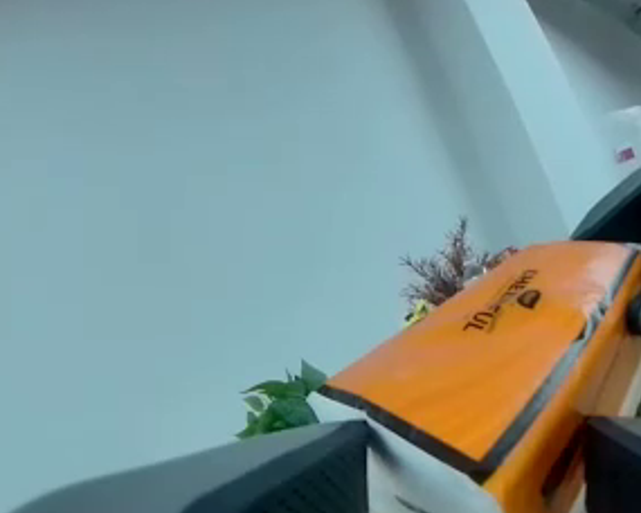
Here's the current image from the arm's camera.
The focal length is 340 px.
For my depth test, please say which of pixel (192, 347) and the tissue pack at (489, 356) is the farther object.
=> pixel (192, 347)
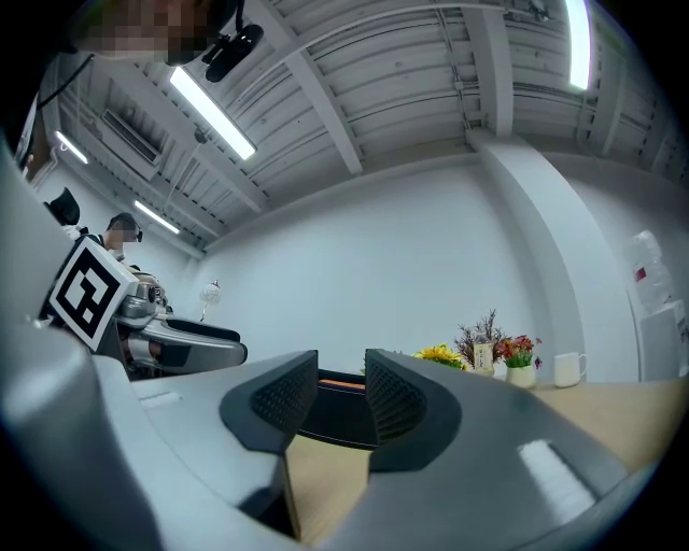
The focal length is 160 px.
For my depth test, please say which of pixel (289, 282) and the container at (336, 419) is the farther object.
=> pixel (289, 282)
